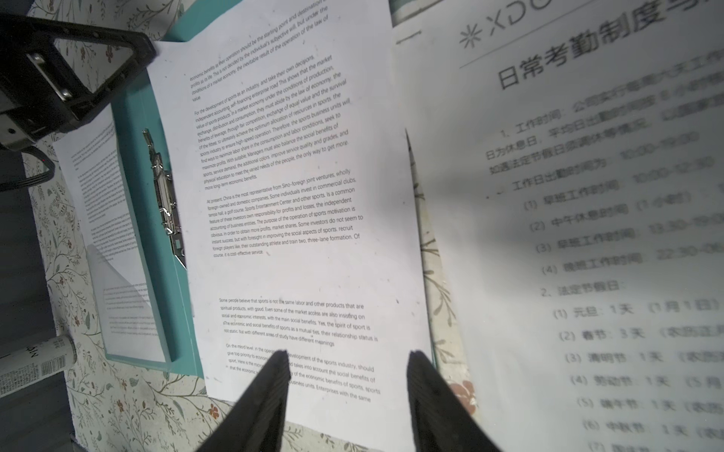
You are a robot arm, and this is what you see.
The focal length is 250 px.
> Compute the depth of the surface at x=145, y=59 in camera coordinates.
206mm.
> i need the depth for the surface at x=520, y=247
I'd say 123mm.
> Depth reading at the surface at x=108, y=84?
That's 196mm.
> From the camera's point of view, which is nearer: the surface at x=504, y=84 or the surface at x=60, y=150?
The closer one is the surface at x=504, y=84.
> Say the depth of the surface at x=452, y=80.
The depth is 130mm.
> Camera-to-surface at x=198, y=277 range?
The depth is 247mm.
